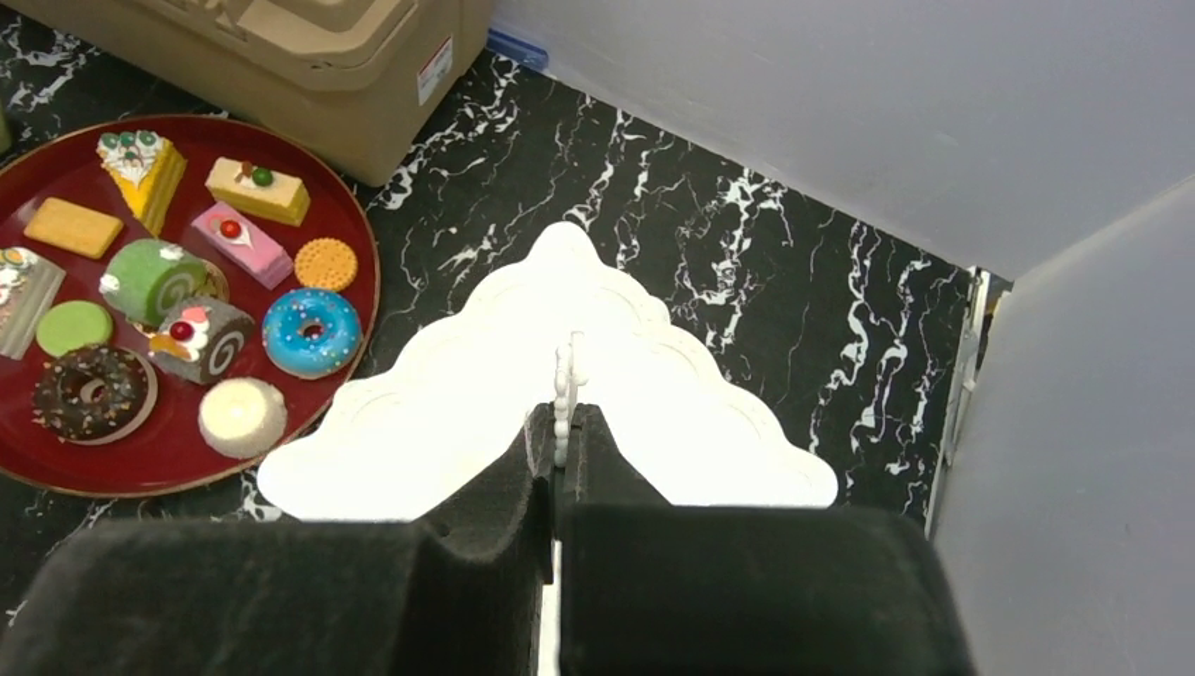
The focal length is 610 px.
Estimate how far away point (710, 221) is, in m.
0.579
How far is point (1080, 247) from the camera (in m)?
0.549
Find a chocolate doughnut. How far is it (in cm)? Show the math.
Position in the image: (97, 387)
Edge pixels: (95, 345), (95, 444)
Size in the image = 444 - 345 = 99 px
Actual size ≈ 6.7 cm
Depth = focal length × actual size / size in the image = 610 × 6.7 / 99 = 41.3 cm
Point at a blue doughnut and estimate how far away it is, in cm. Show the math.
Position in the image: (309, 351)
Edge pixels: (312, 289), (312, 378)
Size in the image = 378 - 289 = 89 px
Actual size ≈ 6.7 cm
Depth = focal length × actual size / size in the image = 610 × 6.7 / 89 = 45.9 cm
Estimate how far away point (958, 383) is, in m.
0.571
